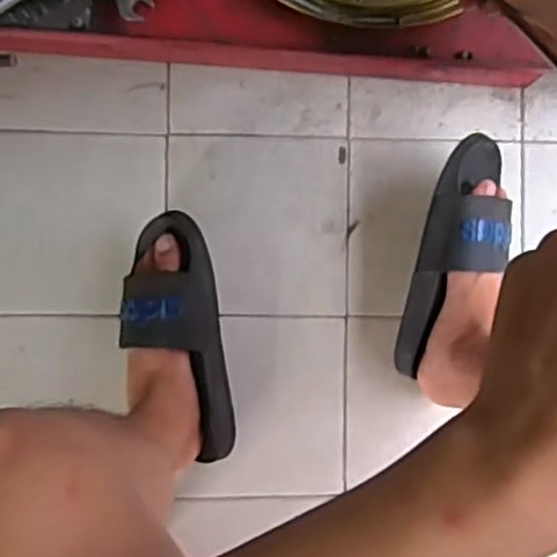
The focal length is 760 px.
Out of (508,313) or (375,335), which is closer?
(508,313)

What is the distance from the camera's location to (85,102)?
2.789 ft

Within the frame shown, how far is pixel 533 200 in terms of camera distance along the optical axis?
83.1cm

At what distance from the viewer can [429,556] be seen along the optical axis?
0.236m

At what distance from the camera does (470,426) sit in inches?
10.07

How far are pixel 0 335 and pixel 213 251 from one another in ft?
0.805

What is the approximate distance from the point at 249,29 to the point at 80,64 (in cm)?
39.5

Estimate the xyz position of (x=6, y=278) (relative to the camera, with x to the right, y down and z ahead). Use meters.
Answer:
(-0.292, -0.001, 0.858)

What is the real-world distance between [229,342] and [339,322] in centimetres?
12.4

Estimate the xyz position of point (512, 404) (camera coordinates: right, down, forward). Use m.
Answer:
(0.079, 0.042, 0.249)

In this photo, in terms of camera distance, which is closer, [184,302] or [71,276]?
[184,302]

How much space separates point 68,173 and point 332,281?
31.2 cm

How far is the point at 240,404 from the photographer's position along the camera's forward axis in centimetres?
84.7

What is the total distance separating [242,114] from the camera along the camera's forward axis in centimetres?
84.8

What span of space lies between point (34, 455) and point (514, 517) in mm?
199

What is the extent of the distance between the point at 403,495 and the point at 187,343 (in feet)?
1.733

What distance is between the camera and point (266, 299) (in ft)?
2.782

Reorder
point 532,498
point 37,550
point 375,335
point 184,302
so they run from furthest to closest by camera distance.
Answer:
point 375,335 → point 184,302 → point 37,550 → point 532,498

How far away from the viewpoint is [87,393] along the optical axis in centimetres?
84.6

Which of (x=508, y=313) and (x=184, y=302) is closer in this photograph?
(x=508, y=313)

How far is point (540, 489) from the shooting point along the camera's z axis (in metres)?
0.233

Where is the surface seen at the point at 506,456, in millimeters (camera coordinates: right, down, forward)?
(74, 57, 239)

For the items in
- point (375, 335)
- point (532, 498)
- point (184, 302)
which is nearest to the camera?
point (532, 498)
